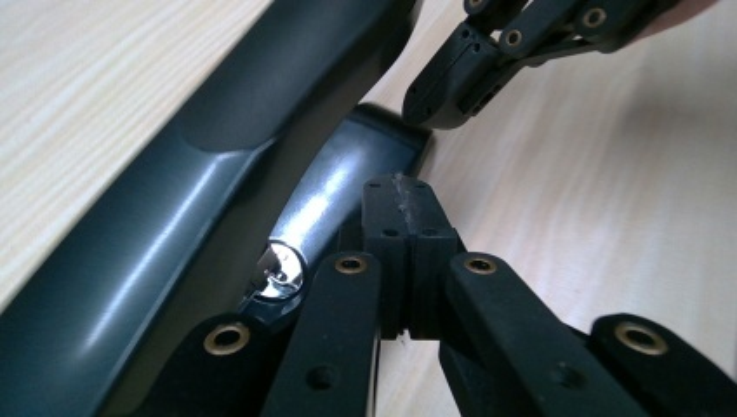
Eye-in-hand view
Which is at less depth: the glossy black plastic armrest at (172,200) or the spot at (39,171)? Going with the glossy black plastic armrest at (172,200).
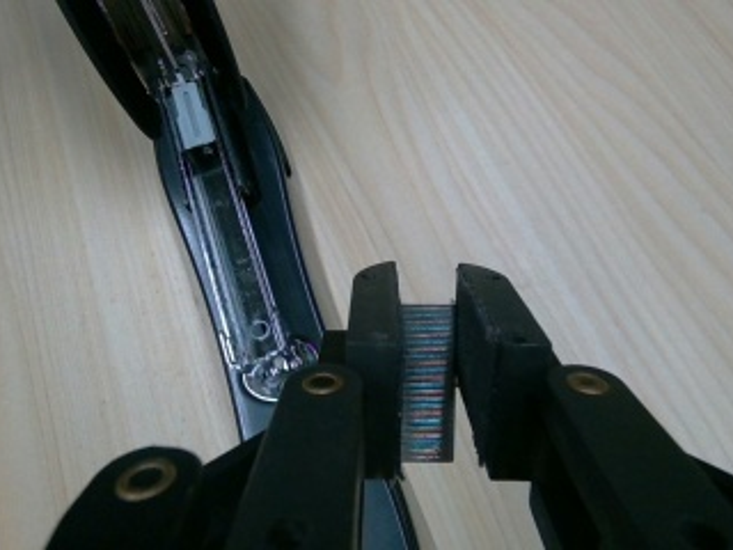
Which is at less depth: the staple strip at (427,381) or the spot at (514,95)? Going with the staple strip at (427,381).
